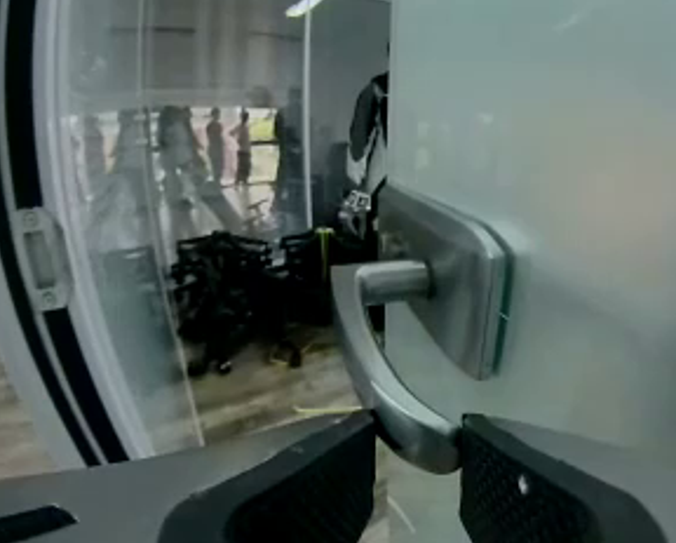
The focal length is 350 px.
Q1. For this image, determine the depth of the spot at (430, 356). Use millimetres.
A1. 200

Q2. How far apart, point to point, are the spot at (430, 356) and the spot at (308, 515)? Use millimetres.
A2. 140

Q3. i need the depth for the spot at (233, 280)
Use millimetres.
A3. 1887

